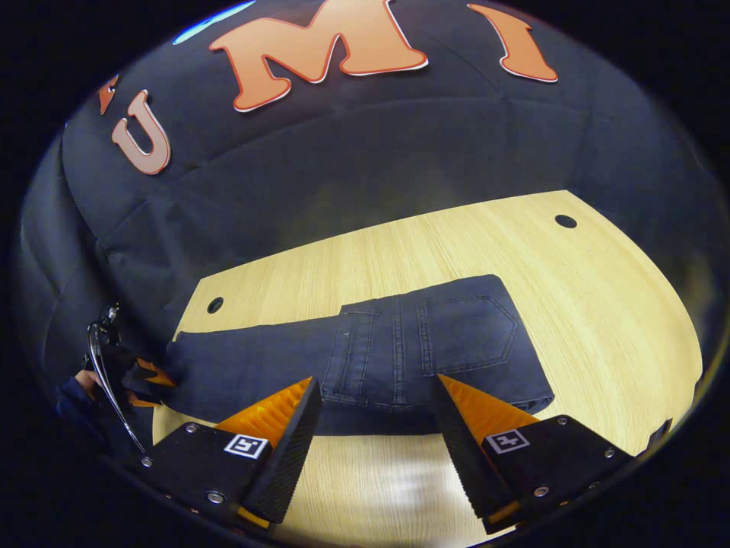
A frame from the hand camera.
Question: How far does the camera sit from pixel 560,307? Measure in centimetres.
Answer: about 28.0 cm

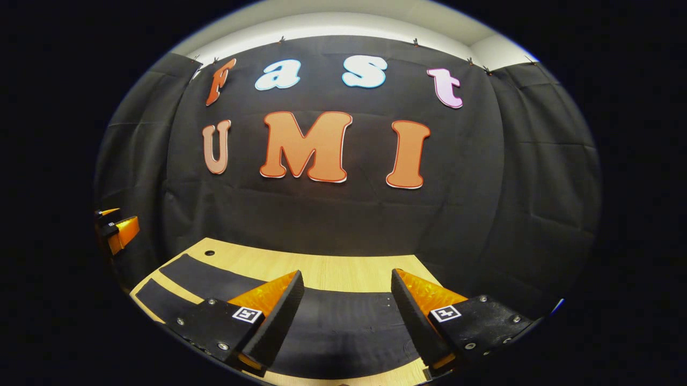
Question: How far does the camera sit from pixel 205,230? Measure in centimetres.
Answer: about 72.0 cm

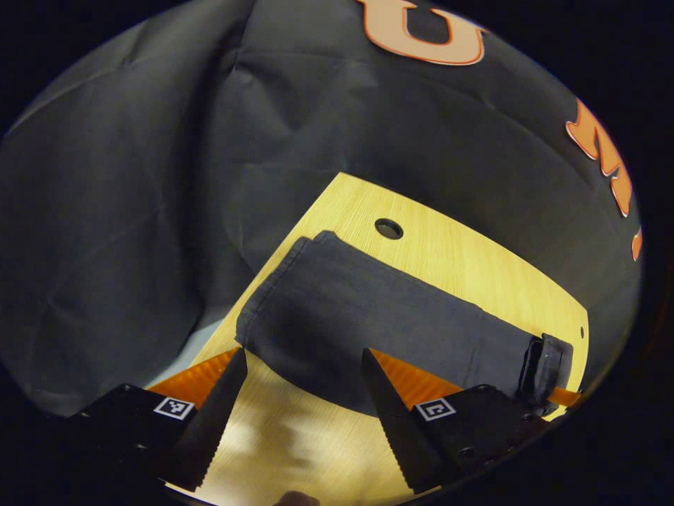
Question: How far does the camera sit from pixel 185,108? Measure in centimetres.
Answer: about 29.8 cm

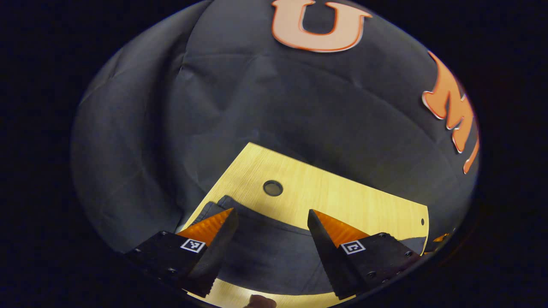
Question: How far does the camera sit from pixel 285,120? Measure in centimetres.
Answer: about 47.1 cm

